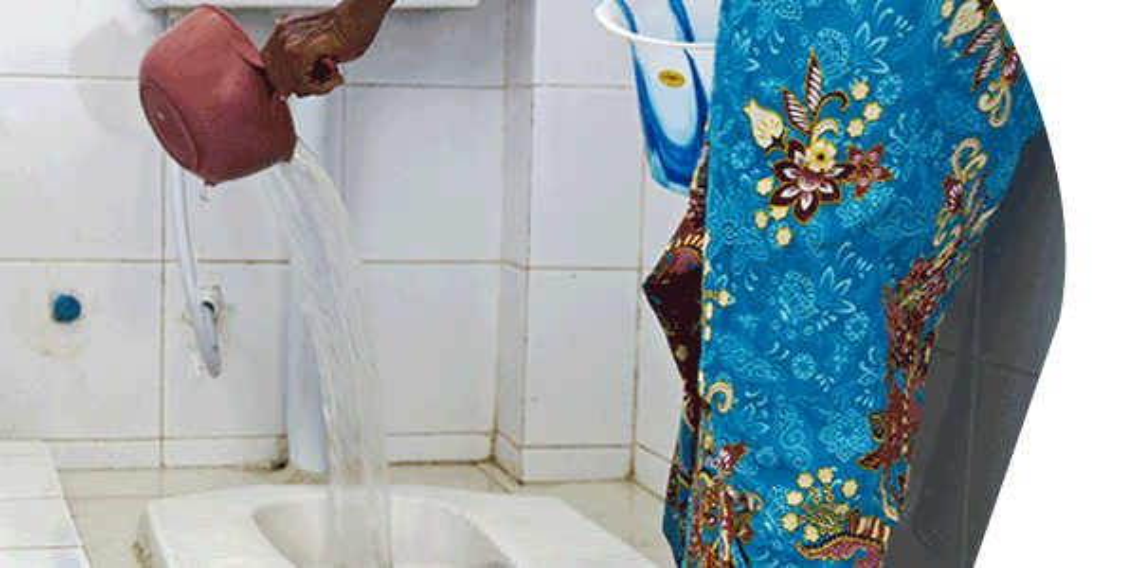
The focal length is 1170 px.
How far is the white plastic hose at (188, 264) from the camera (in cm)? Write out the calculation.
Endpoints: (168, 160), (217, 378)
Real size ≈ 29.2 cm
Size in pixels = √((217 - 168)² + (378 - 160)²) = 223 px
Distance = focal length × real size / size in pixels = 1170 × 29.2 / 223 = 153.2 cm
